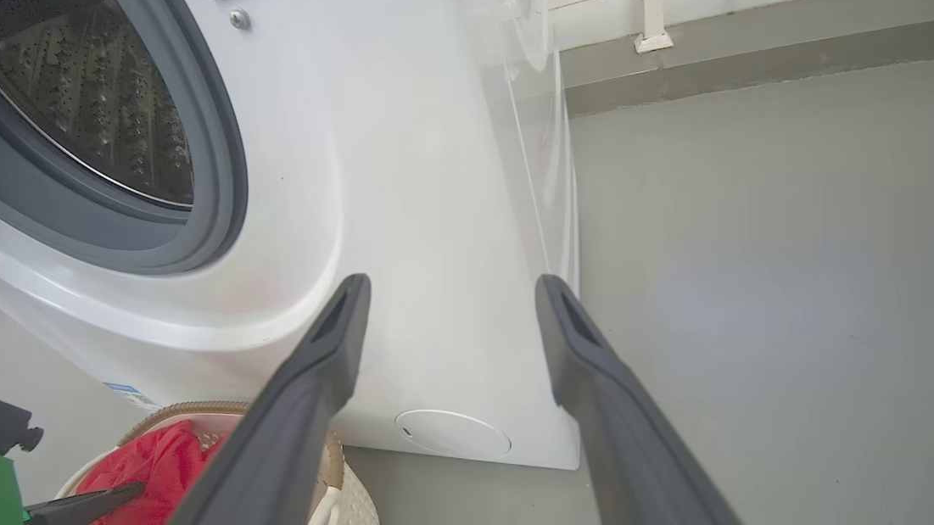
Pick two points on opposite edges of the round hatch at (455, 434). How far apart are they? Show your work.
Actual span ≈ 9.9 cm
Edges: (395, 427), (511, 441)
Span in pixels = √((511 − 395)² + (441 − 427)²) = 117 px
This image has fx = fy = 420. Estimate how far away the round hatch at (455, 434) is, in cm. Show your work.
Depth = focal length × actual span ÷ span in pixels = 420 × 9.9 ÷ 117 = 35.5 cm
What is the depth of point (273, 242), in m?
0.253
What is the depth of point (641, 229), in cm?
54.2
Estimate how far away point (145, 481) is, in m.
0.345
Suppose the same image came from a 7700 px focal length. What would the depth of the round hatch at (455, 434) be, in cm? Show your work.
Depth = focal length × actual span ÷ span in pixels = 7700 × 9.9 ÷ 117 = 651.5 cm
